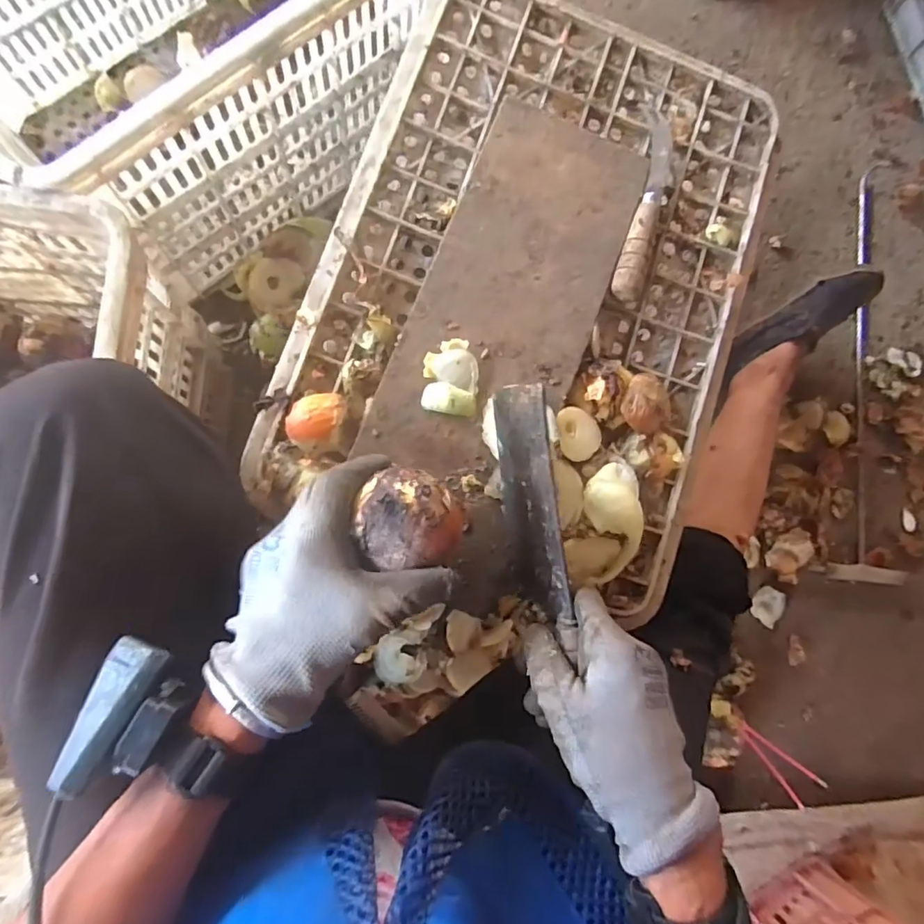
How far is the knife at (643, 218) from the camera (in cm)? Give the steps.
Edges: (662, 115), (628, 306)
Real size across the line of sight ≈ 16.6 cm
Apparent size = √((662 − 628)² + (306 − 115)²) = 194 px
Focal length ≈ 540 px
Depth = focal length × real size ÷ apparent size = 540 × 16.6 ÷ 194 = 46.2 cm
